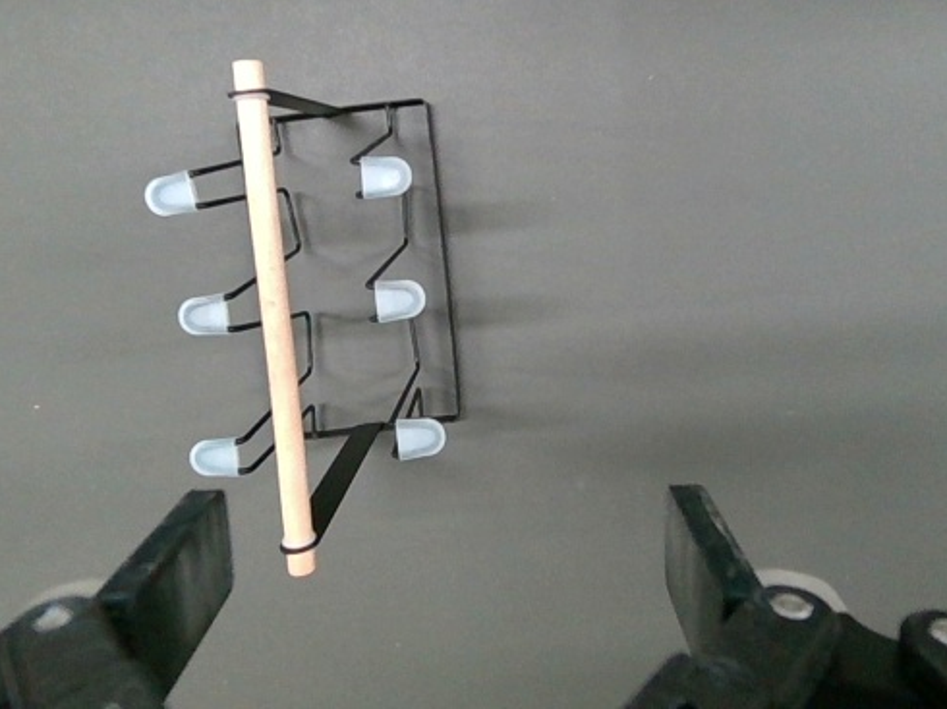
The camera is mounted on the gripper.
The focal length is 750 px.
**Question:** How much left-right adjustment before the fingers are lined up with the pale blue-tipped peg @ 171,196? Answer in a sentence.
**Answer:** The left/right displacement of the pale blue-tipped peg @ 171,196 relative to the tool tip is 6.0 inches to the left.

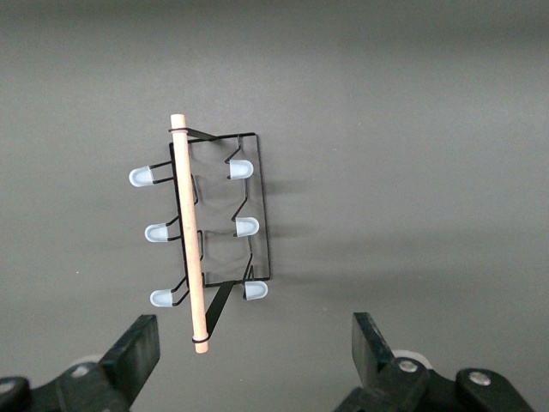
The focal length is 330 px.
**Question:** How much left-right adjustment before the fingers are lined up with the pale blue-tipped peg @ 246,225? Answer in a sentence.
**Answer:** The left/right displacement of the pale blue-tipped peg @ 246,225 relative to the tool tip is 0.9 inches to the left.

